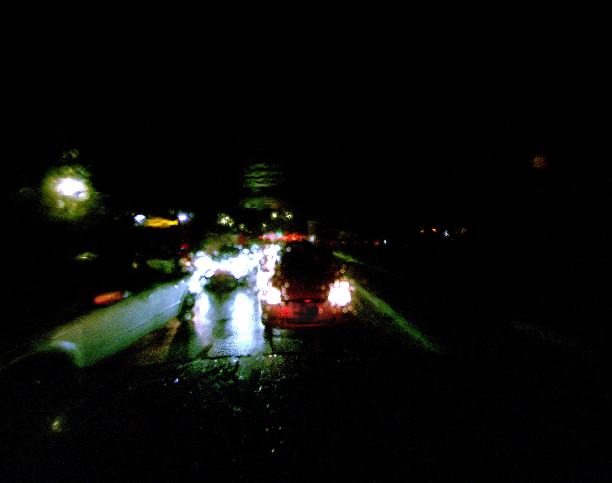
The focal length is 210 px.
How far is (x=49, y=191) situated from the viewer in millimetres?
10002

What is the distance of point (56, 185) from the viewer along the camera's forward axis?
1031 centimetres

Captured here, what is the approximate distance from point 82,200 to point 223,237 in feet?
32.0

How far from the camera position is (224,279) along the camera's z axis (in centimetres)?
815

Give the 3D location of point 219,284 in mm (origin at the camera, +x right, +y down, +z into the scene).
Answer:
(-3327, 1520, 8115)

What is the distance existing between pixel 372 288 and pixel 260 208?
1736 centimetres

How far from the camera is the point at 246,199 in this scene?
57.6 feet

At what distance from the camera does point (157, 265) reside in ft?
12.8

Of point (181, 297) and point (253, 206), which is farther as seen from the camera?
point (253, 206)

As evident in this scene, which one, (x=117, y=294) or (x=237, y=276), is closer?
(x=117, y=294)

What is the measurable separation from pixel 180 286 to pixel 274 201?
1486 centimetres

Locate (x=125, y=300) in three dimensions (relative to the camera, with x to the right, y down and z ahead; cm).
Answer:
(-232, 72, 275)

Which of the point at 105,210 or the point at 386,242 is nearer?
the point at 105,210

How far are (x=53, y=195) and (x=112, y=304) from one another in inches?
498

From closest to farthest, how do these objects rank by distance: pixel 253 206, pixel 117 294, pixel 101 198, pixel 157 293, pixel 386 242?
pixel 117 294
pixel 157 293
pixel 101 198
pixel 253 206
pixel 386 242

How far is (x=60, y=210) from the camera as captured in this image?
34.4ft

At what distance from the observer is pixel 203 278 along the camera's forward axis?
796 centimetres

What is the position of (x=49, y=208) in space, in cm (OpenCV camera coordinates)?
(-1203, -165, 1005)

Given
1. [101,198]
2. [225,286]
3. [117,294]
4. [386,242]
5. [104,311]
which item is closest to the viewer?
[104,311]

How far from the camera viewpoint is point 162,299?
354 cm

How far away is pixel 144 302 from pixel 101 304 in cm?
47

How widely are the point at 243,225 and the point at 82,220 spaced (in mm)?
65001

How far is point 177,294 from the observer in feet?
13.2
